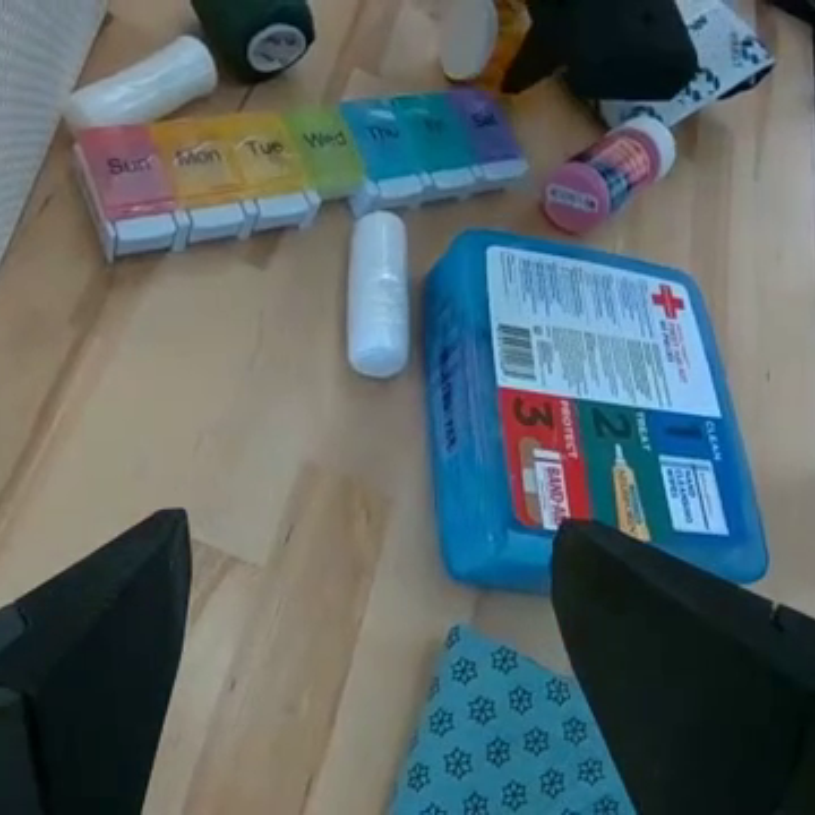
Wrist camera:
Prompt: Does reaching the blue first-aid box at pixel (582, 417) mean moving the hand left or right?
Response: right

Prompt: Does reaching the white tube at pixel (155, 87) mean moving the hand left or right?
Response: left

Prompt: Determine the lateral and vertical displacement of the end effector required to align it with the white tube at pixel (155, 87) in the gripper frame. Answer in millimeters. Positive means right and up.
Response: [-81, 83]

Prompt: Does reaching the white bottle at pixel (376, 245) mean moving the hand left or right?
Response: right

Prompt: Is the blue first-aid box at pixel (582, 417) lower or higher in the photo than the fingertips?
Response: higher

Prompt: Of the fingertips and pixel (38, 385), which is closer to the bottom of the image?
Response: the fingertips

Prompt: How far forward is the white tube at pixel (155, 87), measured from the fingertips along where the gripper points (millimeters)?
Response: 273

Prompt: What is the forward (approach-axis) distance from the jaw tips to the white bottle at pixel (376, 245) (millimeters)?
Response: 246

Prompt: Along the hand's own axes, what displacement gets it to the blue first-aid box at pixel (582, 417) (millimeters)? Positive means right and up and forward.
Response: [103, -48, 187]

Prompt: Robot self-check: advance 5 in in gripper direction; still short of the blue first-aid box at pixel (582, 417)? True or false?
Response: true

